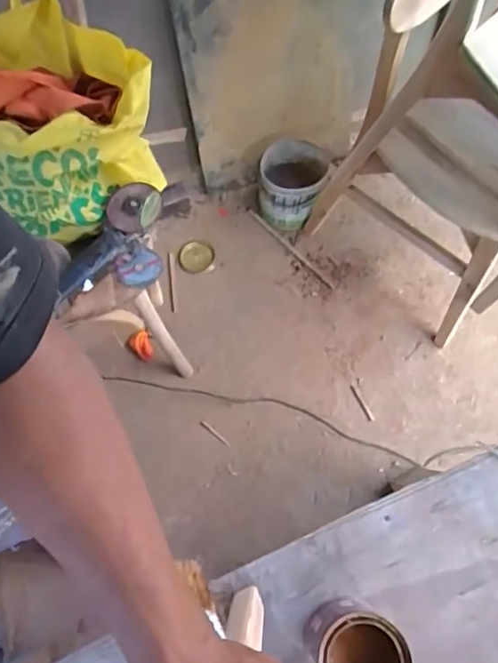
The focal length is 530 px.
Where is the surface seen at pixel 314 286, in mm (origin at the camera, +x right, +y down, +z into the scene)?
(183, -126, 1492)

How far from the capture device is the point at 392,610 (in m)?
0.76

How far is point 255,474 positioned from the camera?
130.7 centimetres

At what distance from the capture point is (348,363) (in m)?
1.41

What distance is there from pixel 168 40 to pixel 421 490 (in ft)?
3.58

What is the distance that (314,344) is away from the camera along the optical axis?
1433 mm

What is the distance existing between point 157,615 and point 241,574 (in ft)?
1.73

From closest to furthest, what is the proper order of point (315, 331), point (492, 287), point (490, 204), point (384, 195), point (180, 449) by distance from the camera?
1. point (490, 204)
2. point (492, 287)
3. point (180, 449)
4. point (315, 331)
5. point (384, 195)

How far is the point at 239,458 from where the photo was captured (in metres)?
1.32

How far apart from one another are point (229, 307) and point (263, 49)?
65.8cm

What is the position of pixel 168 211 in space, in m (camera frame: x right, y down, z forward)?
(-0.236, -0.352, 1.562)

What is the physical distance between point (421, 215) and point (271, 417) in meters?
0.76

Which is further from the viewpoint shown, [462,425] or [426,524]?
[462,425]

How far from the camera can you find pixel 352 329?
56.58 inches

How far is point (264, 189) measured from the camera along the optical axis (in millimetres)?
1445

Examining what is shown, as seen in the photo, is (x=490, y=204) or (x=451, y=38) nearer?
(x=451, y=38)

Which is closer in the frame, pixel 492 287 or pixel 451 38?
pixel 451 38

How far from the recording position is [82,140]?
78.8 centimetres

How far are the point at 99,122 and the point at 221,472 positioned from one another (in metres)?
0.83

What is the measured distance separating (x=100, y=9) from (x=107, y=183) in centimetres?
50.8

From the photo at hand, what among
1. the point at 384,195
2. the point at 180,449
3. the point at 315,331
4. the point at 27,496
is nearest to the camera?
the point at 27,496

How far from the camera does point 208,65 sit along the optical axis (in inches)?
50.40

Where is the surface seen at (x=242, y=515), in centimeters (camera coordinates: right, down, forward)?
(-1.6, 43.5, 126.9)
